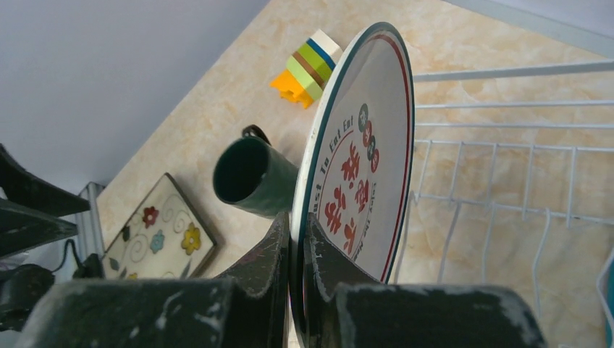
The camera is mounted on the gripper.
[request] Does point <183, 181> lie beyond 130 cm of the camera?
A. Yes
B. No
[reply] B
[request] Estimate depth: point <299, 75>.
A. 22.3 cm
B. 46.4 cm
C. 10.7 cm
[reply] B
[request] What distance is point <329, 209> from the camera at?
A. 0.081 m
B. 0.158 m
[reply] B
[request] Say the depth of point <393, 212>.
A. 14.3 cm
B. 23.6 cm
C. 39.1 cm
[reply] B
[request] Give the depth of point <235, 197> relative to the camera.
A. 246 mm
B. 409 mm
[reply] B
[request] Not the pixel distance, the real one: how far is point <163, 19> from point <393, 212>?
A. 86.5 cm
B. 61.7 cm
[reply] B
